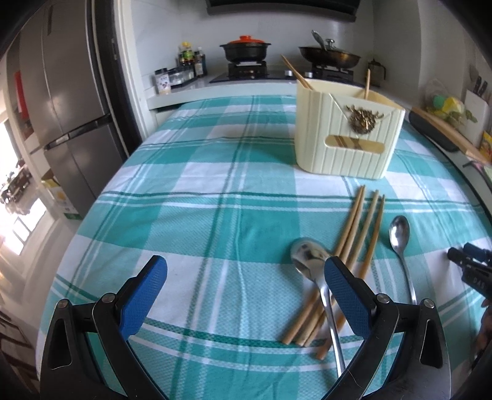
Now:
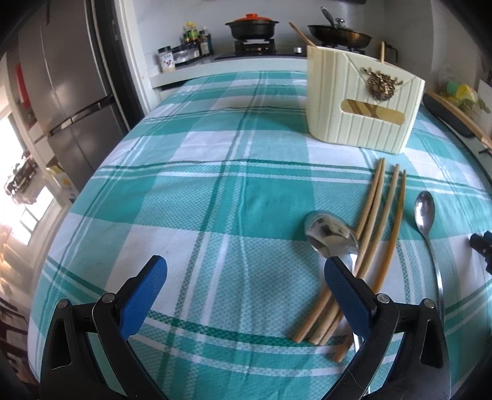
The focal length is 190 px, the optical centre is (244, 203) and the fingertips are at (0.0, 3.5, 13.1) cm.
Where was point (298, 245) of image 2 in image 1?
[285, 267]
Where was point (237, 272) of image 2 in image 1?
[236, 290]
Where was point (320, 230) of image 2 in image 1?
[304, 254]
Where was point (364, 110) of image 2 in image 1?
[348, 142]
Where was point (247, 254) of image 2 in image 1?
[243, 276]
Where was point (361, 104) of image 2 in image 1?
[344, 137]
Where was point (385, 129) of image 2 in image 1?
[366, 158]
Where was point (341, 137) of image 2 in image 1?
[325, 168]
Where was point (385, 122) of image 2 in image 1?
[366, 152]
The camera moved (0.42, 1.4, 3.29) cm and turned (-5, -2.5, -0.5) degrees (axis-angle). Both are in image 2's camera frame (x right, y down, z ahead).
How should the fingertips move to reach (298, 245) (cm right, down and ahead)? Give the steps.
Match in image 1: (285, 267)
Lens distortion: small
Without the rotation = (285, 267) rotated by (5, 2.5, 0.5) degrees = (292, 250)
Parallax in x = 292 - 298 = -6 px, too small to triangulate
Depth ≈ 14.2 cm
Right of the camera ≈ 4.2 cm
Down from the camera ≈ 3.2 cm
Offset = (right, down, depth) - fingertips = (4.2, 3.2, 14.2) - (0.0, 3.5, 13.1) = (4.2, -0.3, 1.1) cm
Would closing now pinch that exact spot? maybe
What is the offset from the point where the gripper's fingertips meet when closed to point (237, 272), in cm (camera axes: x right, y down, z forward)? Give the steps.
Match in image 1: (236, 290)
Lens distortion: small
Without the rotation = (236, 290) rotated by (5, 2.5, 0.5) degrees = (244, 271)
Parallax in x = 244 - 237 = 7 px, too small to triangulate
Depth ≈ 13.2 cm
Right of the camera ≈ -0.5 cm
Down from the camera ≈ 5.0 cm
Offset = (right, down, depth) - fingertips = (-0.5, 5.0, 13.2) - (0.0, 3.5, 13.1) = (-0.5, 1.5, 0.1) cm
Would closing now pinch that exact spot? maybe
